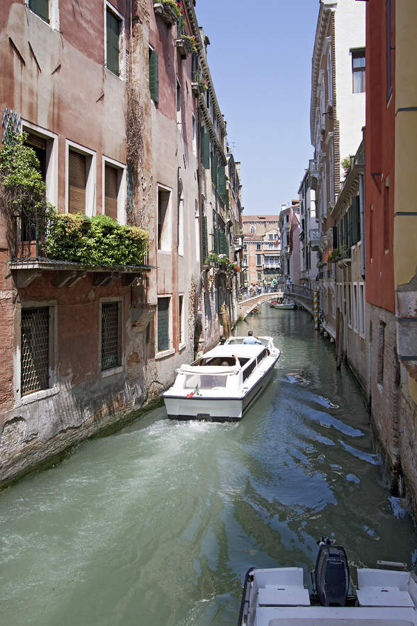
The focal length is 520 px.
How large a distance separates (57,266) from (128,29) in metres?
5.62

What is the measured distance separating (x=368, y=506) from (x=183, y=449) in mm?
3054

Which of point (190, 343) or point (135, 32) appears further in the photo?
point (190, 343)

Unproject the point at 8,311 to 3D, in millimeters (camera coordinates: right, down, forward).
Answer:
(-2525, -22, 6555)

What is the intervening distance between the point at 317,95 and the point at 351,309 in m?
16.7

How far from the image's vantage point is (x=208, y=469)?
770 centimetres

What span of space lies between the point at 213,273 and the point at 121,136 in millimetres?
10847

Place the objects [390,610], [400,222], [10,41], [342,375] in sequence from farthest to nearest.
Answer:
[342,375] → [10,41] → [400,222] → [390,610]

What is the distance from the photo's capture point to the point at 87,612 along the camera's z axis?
447 centimetres

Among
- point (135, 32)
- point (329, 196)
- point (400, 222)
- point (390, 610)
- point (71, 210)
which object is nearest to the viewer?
point (390, 610)

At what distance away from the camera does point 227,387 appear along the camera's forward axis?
1029 cm

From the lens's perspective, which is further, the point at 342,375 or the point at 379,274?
the point at 342,375

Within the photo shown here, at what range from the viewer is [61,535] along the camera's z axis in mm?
5711

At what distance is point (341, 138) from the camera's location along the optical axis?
775 inches

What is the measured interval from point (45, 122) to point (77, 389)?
403cm

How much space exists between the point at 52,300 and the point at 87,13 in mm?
4703

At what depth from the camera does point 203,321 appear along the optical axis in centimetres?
1827

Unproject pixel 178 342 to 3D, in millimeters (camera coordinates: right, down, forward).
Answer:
(-734, 718, 12602)

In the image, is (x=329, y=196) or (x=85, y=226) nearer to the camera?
(x=85, y=226)

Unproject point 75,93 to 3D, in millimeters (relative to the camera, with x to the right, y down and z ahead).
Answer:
(-2058, -3391, 8023)

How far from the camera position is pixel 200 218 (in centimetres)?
1628

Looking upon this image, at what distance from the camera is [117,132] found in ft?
30.5

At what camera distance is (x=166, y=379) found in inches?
467
